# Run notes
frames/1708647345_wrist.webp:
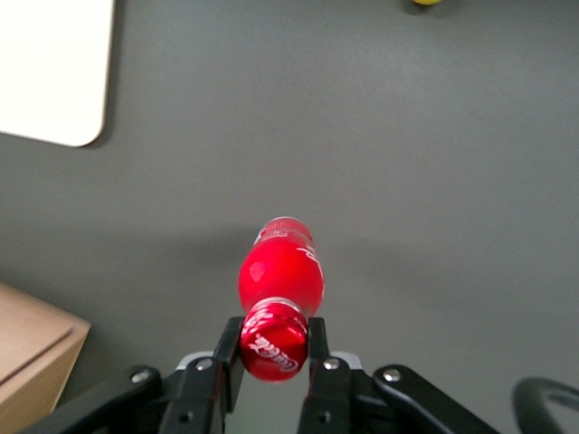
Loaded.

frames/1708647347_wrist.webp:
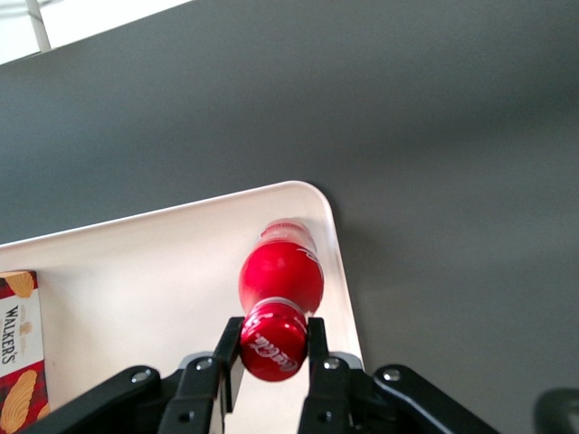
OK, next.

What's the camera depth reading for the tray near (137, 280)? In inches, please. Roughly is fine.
13 inches
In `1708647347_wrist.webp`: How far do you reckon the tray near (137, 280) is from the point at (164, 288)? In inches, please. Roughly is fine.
1 inch
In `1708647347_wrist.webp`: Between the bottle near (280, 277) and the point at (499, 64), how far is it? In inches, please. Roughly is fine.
11 inches
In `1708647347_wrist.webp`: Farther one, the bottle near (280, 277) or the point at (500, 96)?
The point at (500, 96)
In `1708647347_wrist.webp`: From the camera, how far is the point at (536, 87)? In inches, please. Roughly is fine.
12 inches
